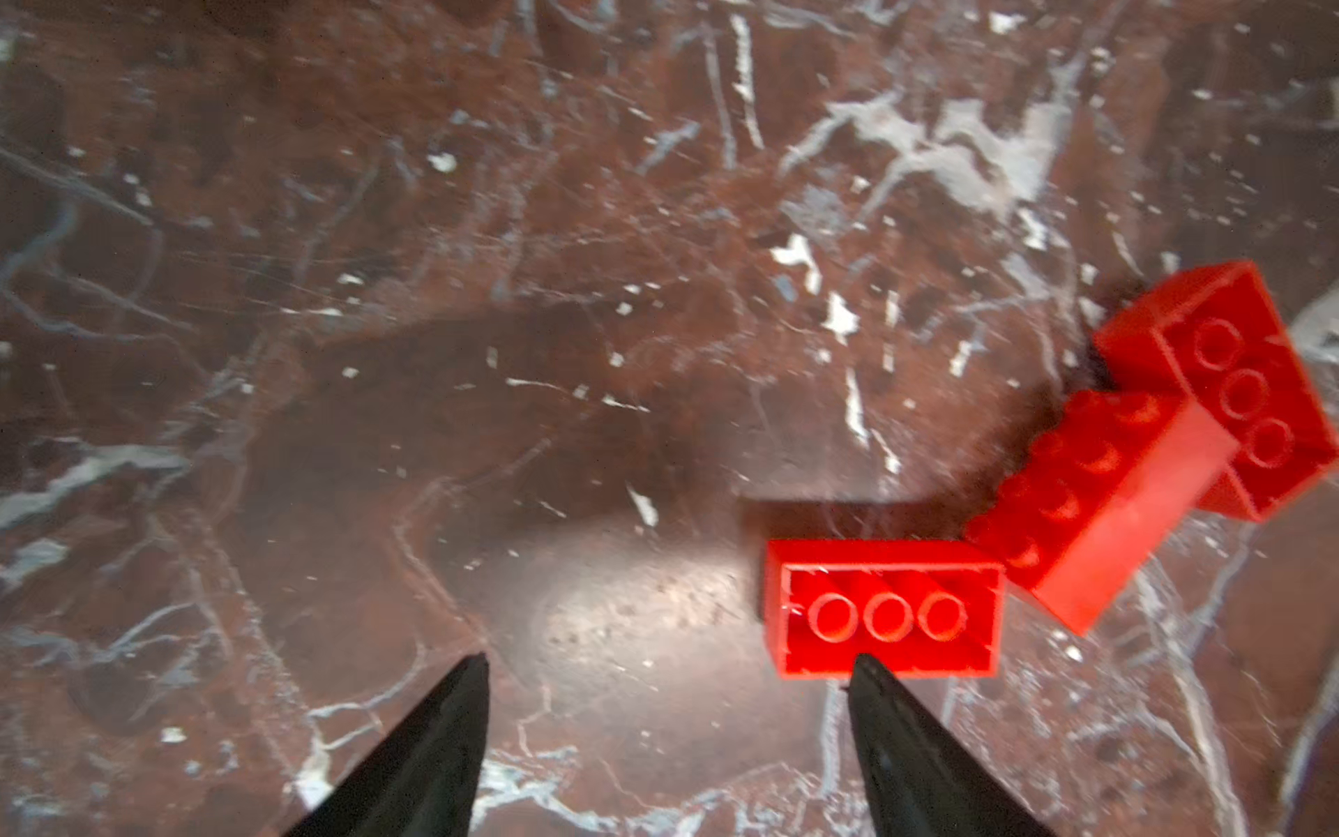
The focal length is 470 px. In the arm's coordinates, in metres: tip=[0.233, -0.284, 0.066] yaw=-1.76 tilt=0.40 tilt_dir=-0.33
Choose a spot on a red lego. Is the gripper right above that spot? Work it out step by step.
Red lego: pixel (1197, 338)
Going straight down, the gripper lands at: (652, 571)
Error right in the image ≈ 0.152 m
Error up in the image ≈ 0.068 m
Image right, in the arm's axes = (cos(yaw), sin(yaw)) = (cos(-1.76), sin(-1.76)) = (-0.188, -0.982)
Image up, in the arm's axes = (-sin(yaw), cos(yaw)) = (0.982, -0.188)
Move = error right × image right + error up × image up = 0.152 × (-0.188, -0.982) + 0.068 × (0.982, -0.188) = (0.038, -0.162) m
Goal = tip + move = (0.233, -0.284) + (0.038, -0.162) = (0.271, -0.446) m
Length of the move = √(0.038² + (-0.162)²) = 0.166 m
Lined up (within 0.02 m)? 0.166 ≥ 0.02, so no
